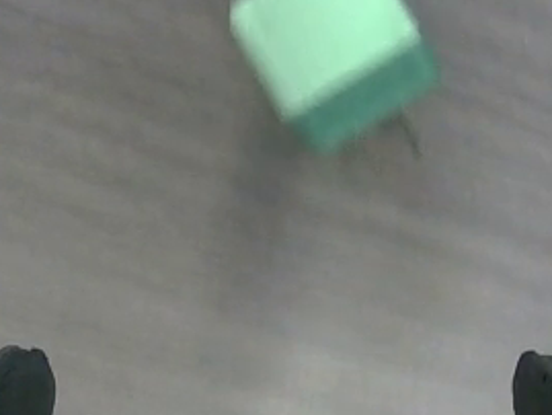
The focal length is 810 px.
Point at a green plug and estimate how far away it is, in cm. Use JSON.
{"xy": [327, 33], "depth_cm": 20.4}
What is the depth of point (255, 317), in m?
0.241
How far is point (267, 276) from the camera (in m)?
0.240
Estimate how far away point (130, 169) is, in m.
0.231
